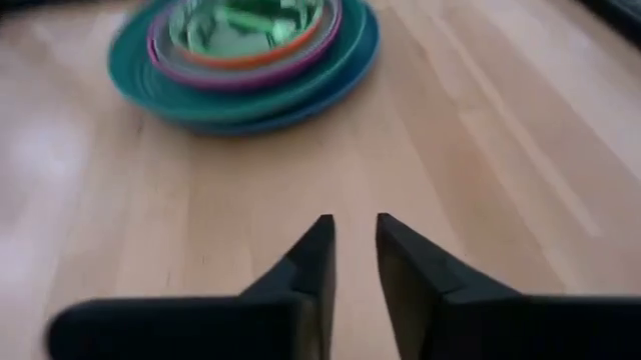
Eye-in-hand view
Which one is more distant from the lens: the translucent lime plate at pixel (251, 21) or the orange plate at pixel (255, 60)?
a: the orange plate
b: the translucent lime plate
=> b: the translucent lime plate
Work out how far the dark green plate at pixel (128, 62) is from the camera's viewpoint.
a: 0.10m
b: 0.29m
c: 0.17m
d: 0.49m
=> b: 0.29m
Which is closest to the camera between the spot at pixel (162, 226) and the spot at pixel (230, 38)?
a: the spot at pixel (230, 38)
b: the spot at pixel (162, 226)
=> b: the spot at pixel (162, 226)
please estimate depth for the spot at pixel (505, 169)
a: 0.49m
b: 0.24m
=> b: 0.24m
Camera-to-blue plate at pixel (346, 88) range?
a: 0.57m
b: 0.28m
=> b: 0.28m
Distance from camera to the magenta plate at pixel (251, 82): does it exceed 0.13m?
a: No
b: Yes
=> b: Yes
Relative to the camera, is the spot at pixel (180, 245) farther off than the spot at pixel (270, 58)?
a: Yes
b: No
=> b: No
Quick one: depth of the spot at pixel (229, 179)?
a: 0.09m
b: 0.06m
c: 0.15m
d: 0.25m
=> d: 0.25m
